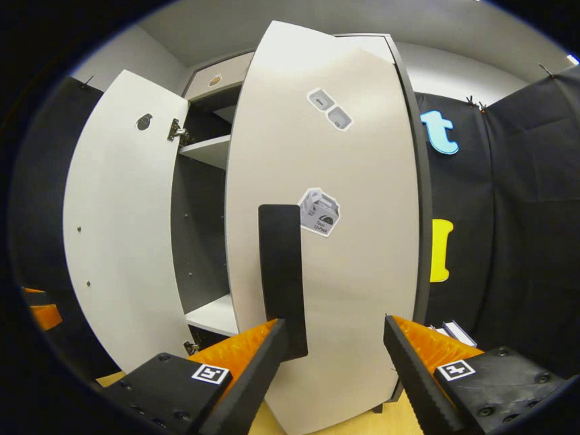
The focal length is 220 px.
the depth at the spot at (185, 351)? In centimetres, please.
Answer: 38.0 cm
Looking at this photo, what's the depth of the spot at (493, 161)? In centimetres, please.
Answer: 67.4 cm
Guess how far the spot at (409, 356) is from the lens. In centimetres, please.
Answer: 7.2 cm
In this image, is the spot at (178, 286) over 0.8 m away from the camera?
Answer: no
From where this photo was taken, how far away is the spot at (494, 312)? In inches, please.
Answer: 22.1 in
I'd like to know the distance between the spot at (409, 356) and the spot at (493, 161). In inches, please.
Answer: 46.4 in
